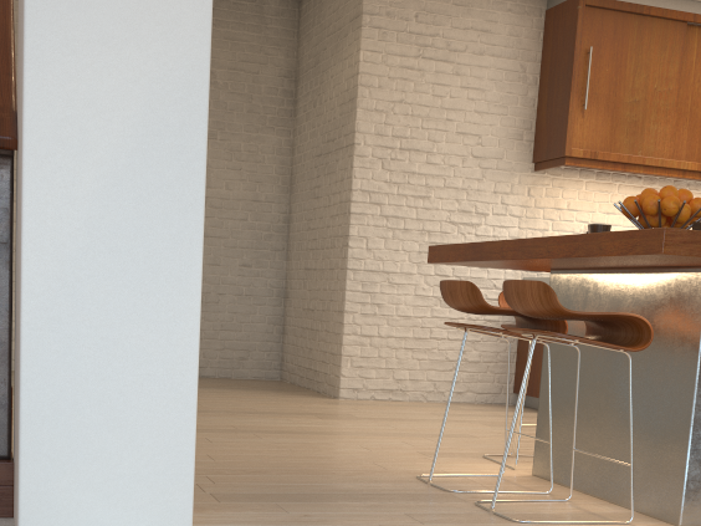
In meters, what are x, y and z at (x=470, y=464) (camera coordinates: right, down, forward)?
(0.52, 0.87, 4.65)

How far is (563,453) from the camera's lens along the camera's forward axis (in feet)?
13.8

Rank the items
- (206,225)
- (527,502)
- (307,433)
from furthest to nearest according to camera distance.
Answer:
(206,225)
(307,433)
(527,502)

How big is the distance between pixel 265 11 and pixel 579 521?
20.7ft

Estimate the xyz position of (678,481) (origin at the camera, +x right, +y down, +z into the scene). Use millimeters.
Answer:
(1080, 712, 3515)

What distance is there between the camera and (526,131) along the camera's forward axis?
7.92m

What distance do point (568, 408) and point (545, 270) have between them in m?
0.68

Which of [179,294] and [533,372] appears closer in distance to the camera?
[179,294]

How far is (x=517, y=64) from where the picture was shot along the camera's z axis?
7.90m

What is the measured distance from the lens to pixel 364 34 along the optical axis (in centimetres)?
755

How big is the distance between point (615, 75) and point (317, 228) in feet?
7.55

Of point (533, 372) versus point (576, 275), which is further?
point (533, 372)

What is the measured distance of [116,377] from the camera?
9.05 feet

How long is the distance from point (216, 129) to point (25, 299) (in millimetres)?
6206

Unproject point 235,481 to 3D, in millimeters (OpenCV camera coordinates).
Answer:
(-415, 779, 3834)

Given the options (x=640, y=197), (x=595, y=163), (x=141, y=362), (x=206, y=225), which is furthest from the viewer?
(x=206, y=225)

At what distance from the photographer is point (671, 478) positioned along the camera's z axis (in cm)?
355

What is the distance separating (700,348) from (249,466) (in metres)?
1.75

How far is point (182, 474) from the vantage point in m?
2.80

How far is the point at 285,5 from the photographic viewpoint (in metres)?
9.00

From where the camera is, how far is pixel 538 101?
26.0ft

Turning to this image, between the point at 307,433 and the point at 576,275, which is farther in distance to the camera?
the point at 307,433

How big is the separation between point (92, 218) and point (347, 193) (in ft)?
16.0
